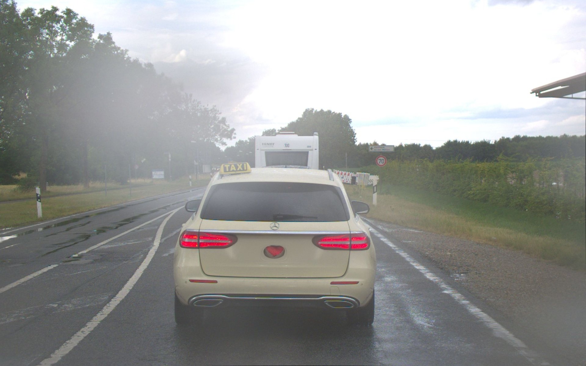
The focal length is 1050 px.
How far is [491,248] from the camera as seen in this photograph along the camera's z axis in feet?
66.0

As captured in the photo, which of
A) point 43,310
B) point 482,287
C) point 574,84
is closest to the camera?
point 43,310

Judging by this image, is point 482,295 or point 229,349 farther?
point 482,295

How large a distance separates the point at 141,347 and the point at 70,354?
2.21 feet

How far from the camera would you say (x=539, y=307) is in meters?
11.5

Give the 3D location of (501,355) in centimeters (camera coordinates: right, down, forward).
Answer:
(169, 141, 843)

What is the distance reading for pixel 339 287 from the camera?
331 inches

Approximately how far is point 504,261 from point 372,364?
395 inches

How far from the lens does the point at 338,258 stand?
8.69 metres

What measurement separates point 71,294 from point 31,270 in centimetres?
321

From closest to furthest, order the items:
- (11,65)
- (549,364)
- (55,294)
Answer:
1. (549,364)
2. (55,294)
3. (11,65)

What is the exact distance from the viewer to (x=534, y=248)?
63.9ft

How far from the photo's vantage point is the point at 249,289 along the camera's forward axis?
28.1 ft

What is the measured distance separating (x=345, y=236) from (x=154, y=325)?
237 cm

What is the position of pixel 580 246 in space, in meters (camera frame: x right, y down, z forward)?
(5.54, 1.28, 20.05)

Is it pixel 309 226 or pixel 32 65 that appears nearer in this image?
pixel 309 226

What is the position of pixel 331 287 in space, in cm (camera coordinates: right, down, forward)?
(34, 89, 860)

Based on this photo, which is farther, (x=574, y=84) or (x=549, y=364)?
(x=574, y=84)

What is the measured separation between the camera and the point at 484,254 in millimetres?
18918

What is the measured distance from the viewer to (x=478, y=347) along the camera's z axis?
8665 mm

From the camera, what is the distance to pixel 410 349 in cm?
872

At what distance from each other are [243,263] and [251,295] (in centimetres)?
27

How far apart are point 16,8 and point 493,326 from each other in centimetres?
5471
